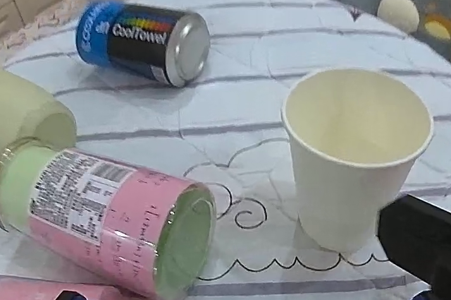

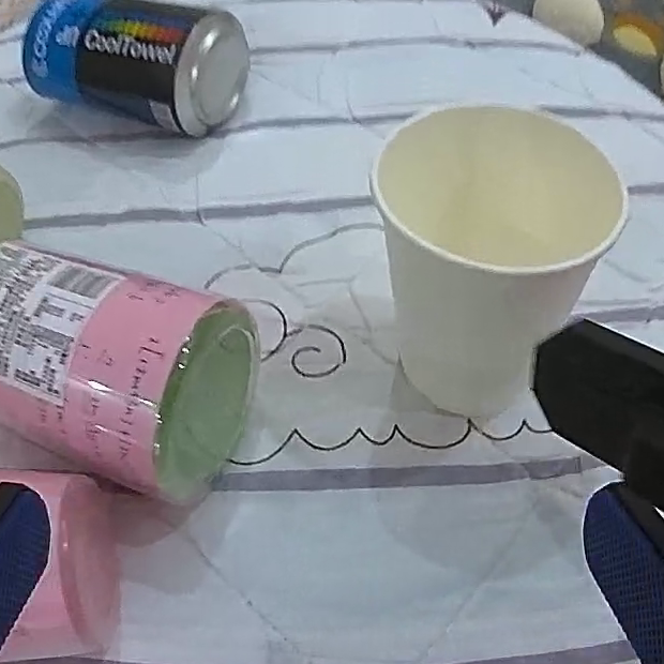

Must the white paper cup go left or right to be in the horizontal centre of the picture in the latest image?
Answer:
Left
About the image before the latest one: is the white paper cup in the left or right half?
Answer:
Right
